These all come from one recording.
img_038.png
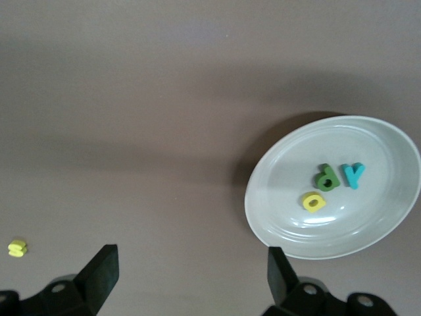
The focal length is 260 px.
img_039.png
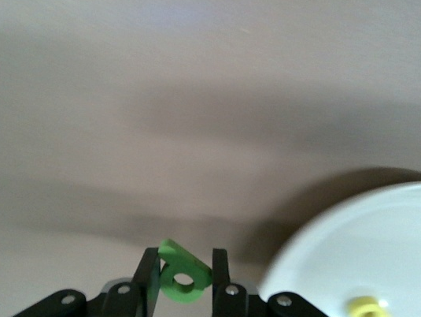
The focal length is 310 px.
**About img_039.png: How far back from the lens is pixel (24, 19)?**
~16.1 cm

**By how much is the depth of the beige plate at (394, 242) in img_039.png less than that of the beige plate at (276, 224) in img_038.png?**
12.3 cm

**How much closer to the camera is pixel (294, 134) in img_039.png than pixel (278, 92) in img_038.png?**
7.7 cm

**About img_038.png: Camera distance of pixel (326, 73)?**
~25.5 cm

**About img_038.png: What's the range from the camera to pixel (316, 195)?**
~30.9 cm

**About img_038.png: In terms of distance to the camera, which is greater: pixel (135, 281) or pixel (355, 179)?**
pixel (135, 281)

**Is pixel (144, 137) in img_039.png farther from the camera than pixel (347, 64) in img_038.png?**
no

